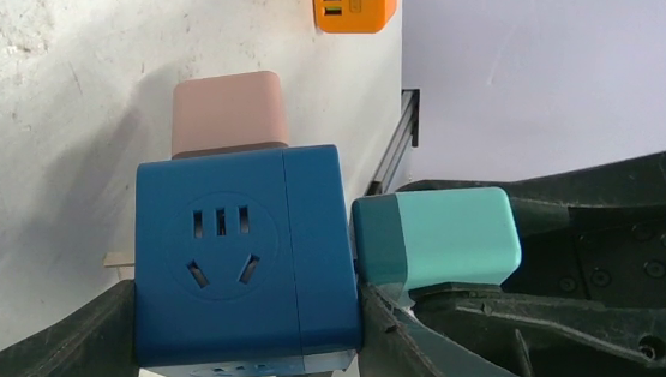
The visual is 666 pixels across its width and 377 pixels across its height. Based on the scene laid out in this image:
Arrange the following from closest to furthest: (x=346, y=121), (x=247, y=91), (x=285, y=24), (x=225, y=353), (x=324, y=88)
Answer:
(x=225, y=353), (x=247, y=91), (x=285, y=24), (x=324, y=88), (x=346, y=121)

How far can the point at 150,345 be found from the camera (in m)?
0.12

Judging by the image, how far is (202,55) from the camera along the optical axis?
241 millimetres

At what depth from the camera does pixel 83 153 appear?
0.17 m

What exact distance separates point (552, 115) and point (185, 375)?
0.69 m

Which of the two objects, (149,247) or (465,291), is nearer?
(149,247)

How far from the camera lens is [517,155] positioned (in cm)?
77.4

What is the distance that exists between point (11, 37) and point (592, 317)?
0.644 ft

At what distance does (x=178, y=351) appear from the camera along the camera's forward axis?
122 millimetres

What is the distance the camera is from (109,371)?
0.11 metres

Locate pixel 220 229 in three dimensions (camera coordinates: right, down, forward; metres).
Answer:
(-0.031, 0.011, 0.139)

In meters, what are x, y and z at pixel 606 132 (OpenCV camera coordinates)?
(0.346, -0.069, 0.716)

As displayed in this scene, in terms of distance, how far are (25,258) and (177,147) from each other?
61mm

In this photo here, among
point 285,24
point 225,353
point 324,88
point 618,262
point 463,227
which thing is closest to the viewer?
point 225,353

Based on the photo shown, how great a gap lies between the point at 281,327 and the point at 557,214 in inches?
4.55

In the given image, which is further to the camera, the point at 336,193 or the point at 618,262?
the point at 618,262

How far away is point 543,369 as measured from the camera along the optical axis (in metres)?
0.20

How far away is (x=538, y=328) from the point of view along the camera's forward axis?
16.5cm

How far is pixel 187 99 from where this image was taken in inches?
7.30

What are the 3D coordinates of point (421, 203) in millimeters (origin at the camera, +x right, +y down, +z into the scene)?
(25, 5, 152)

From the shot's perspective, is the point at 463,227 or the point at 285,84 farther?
the point at 285,84

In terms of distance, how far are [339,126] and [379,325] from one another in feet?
1.15

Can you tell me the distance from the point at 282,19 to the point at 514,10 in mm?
433
